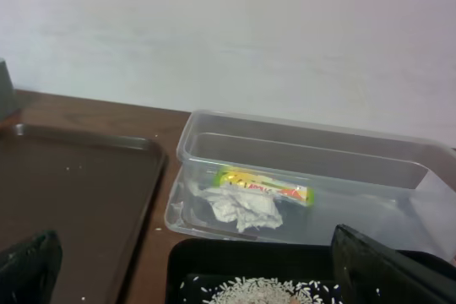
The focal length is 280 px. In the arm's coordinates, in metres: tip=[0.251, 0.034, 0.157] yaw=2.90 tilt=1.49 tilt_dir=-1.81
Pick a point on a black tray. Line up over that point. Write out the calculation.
Black tray: at (39, 178)
Spot straight below the gripper: below the picture
Offset right in the picture ≈ -0.204 m
Offset up in the picture ≈ 0.245 m
Picture right, in the arm's axes = (cos(yaw), sin(yaw)) = (cos(2.90), sin(2.90)) = (-0.971, 0.239)
Picture up, in the arm's axes = (-sin(yaw), cos(yaw)) = (-0.239, -0.971)
Move = offset right × picture right + offset up × picture up = -0.204 × (-0.971, 0.239) + 0.245 × (-0.239, -0.971) = (0.140, -0.287) m
New position = tip + move = (0.251, 0.034) + (0.140, -0.287) = (0.391, -0.253) m
Distance to move = √(0.140² + (-0.287)²) = 0.319 m
Lined up before the move (within 0.02 m)? 0.319 ≥ 0.02, so no
